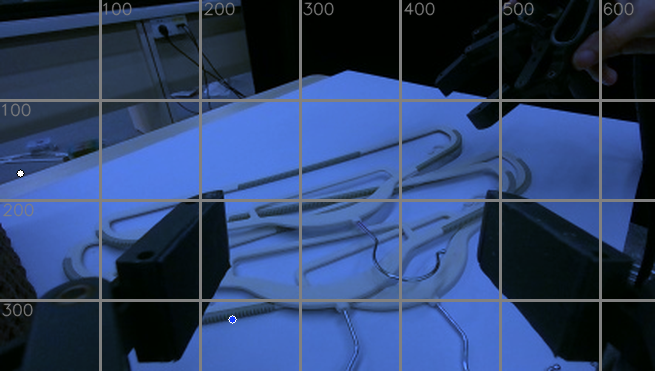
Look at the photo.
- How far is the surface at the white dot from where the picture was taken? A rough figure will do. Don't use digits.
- One hundred sixty-six centimetres
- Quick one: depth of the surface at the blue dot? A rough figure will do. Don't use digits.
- Twenty-two centimetres
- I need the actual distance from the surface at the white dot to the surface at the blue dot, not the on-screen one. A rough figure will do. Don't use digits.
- Two hundred five centimetres
